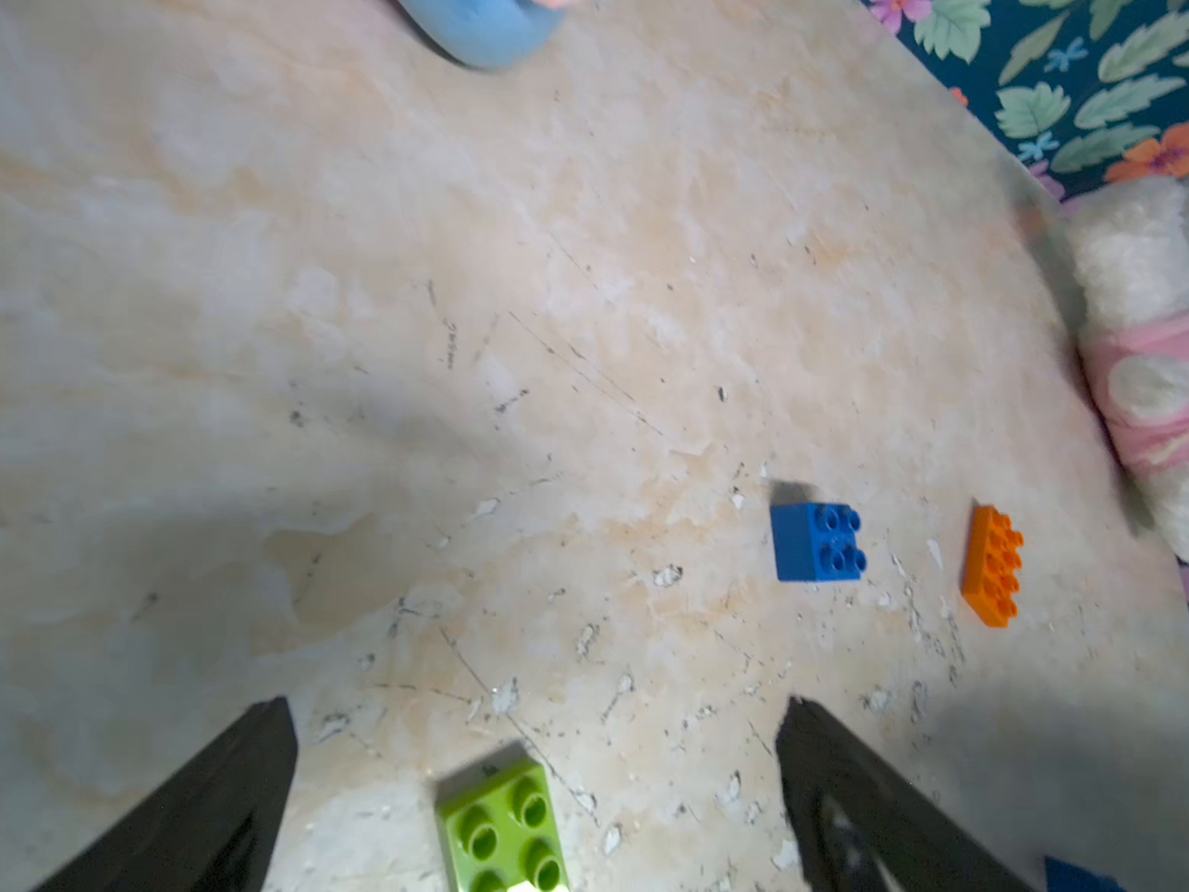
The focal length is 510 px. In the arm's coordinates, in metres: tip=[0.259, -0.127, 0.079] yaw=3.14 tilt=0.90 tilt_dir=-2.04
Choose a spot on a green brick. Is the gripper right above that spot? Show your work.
Green brick: at (504, 824)
Spot straight below the gripper: (429, 682)
Error right in the picture ≈ 0.020 m
Error up in the picture ≈ -0.034 m
Picture right, in the arm's axes = (cos(yaw), sin(yaw)) = (cos(3.14), sin(3.14)) = (-1.000, 0.002)
Picture up, in the arm's axes = (-sin(yaw), cos(yaw)) = (-0.002, -1.000)
Move = error right × picture right + error up × picture up = 0.020 × (-1.000, 0.002) + (-0.034) × (-0.002, -1.000) = (-0.020, 0.034) m
Target = tip + move = (0.259, -0.127) + (-0.020, 0.034) = (0.239, -0.093) m
Distance to move = √((-0.020)² + 0.034²) = 0.039 m
Lined up (within 0.02 m)? 0.039 ≥ 0.02, so no
